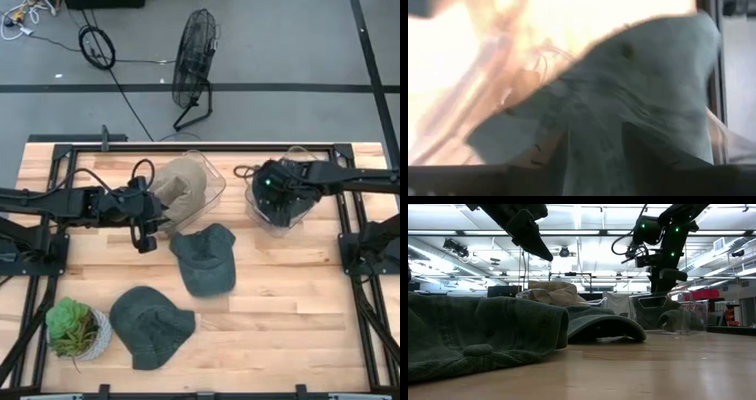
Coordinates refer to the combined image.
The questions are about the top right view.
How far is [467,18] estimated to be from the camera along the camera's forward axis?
16.1 cm

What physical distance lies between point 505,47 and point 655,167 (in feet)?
0.549

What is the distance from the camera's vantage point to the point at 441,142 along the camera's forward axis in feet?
0.538

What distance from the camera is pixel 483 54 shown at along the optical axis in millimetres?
168

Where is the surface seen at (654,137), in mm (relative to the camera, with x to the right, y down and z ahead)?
(34, 18, 83)

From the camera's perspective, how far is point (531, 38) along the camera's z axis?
0.181m

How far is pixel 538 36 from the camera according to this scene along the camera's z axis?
7.20 inches

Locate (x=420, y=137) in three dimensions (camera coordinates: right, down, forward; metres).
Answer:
(-0.146, 0.035, 0.159)

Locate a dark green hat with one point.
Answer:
(636, 92)

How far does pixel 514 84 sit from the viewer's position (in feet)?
0.590

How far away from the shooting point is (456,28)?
15.9 cm

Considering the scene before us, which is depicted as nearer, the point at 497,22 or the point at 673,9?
the point at 497,22

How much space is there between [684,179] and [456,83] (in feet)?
0.620

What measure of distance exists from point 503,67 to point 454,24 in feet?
0.180

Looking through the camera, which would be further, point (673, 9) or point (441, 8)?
point (673, 9)

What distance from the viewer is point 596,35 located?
203 mm

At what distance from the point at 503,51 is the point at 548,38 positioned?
4.8 centimetres

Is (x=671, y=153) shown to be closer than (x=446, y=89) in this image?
Yes
